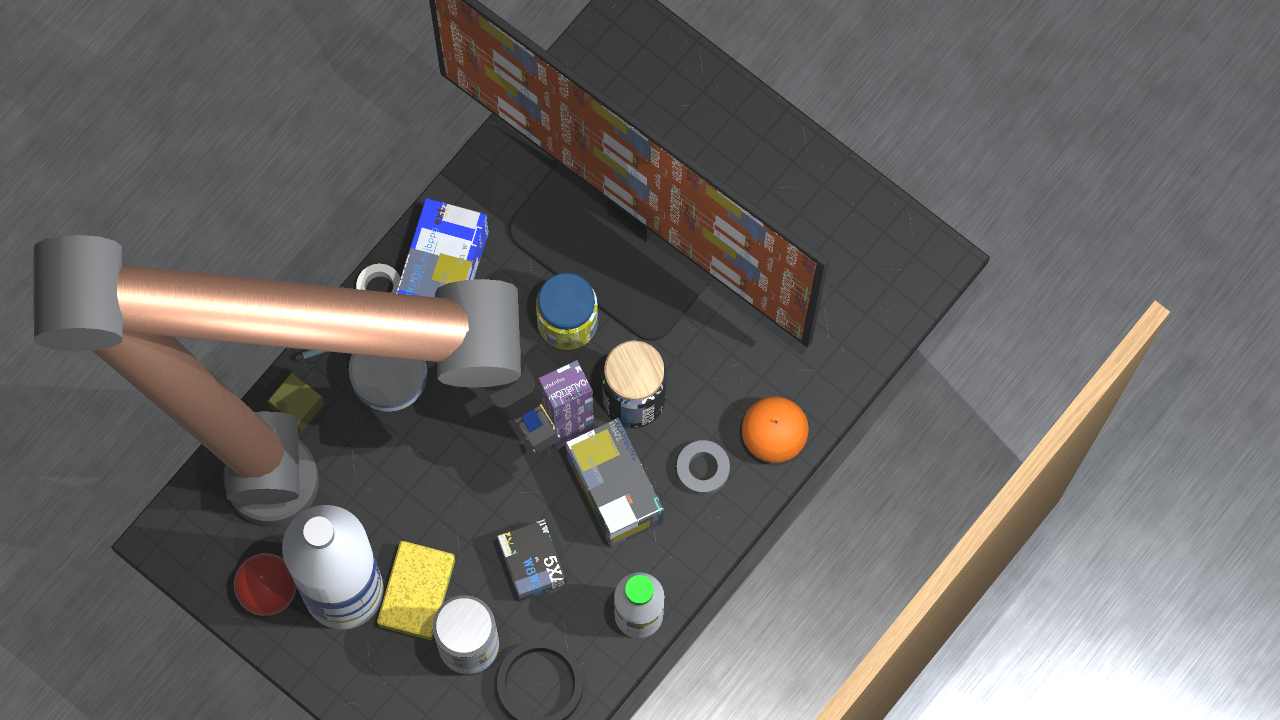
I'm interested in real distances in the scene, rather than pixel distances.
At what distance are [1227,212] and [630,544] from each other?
1.246m

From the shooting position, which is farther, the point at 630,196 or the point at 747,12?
the point at 747,12

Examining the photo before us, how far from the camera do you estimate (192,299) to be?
2981 millimetres

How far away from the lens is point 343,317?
3.054m

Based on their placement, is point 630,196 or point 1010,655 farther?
point 1010,655

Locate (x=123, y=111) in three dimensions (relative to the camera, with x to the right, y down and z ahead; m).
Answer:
(-0.703, -0.338, 4.580)

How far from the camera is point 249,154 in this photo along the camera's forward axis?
456.5 centimetres

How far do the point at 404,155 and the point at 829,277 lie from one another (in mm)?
976

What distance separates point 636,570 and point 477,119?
1.078 m

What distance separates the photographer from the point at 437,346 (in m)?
3.108

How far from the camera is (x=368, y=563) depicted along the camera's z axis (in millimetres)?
3477

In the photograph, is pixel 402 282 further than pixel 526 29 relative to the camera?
No

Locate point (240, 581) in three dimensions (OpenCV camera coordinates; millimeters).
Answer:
(-430, 238, 3622)

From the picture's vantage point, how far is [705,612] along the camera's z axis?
4408 mm

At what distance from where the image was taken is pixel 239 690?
4.378 m

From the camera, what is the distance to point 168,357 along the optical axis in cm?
313.9

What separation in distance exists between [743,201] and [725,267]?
0.243 metres
